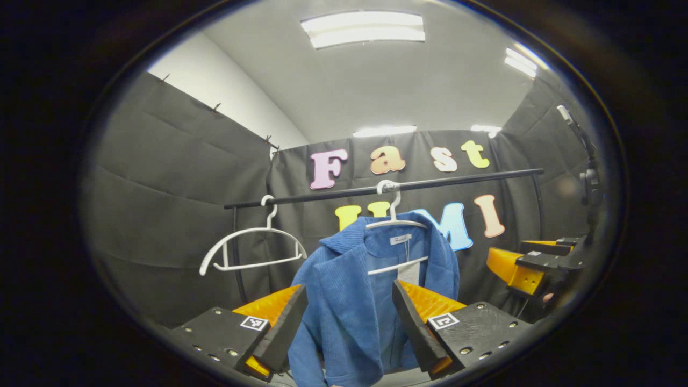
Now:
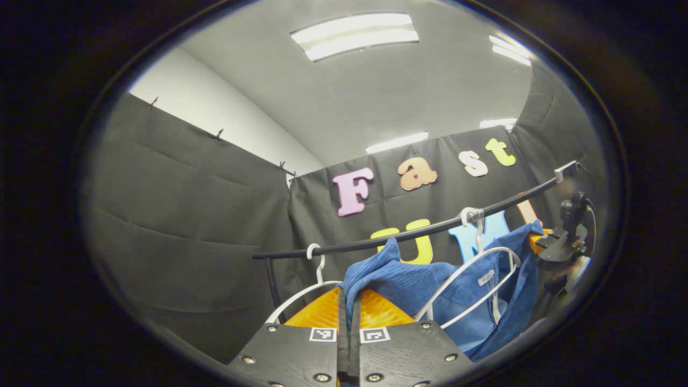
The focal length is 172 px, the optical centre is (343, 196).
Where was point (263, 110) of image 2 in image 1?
[261, 87]
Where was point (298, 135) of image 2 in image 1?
[290, 113]
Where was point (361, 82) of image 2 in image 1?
[359, 71]
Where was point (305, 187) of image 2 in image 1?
[285, 160]
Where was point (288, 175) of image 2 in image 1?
[272, 148]
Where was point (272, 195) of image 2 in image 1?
[254, 164]
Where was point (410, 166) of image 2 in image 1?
[383, 153]
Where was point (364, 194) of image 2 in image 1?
[336, 172]
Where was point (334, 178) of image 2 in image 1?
[312, 155]
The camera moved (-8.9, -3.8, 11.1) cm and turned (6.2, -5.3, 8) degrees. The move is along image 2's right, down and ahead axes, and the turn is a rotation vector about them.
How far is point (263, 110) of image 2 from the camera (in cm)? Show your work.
In image 1: (261, 87)
Lens distortion: too large to triangulate
Depth by eye ≈ 180.5 cm
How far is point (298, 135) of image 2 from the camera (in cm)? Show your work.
In image 1: (290, 113)
Lens distortion: too large to triangulate
Depth by eye ≈ 239.2 cm
